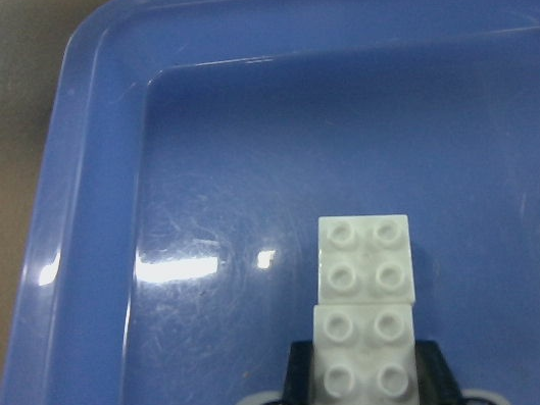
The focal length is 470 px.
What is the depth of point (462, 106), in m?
0.216
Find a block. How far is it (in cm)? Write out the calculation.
Position in the image: (365, 263)
Endpoints: (318, 260), (410, 260)
Size in pixels = 410 - 318 = 92 px
Physical size: about 3.1 cm
Distance = focal length * physical size / size in pixels = 470 * 3.1 / 92 = 15.8 cm
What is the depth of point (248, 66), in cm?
23.3
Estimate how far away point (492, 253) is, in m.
0.183
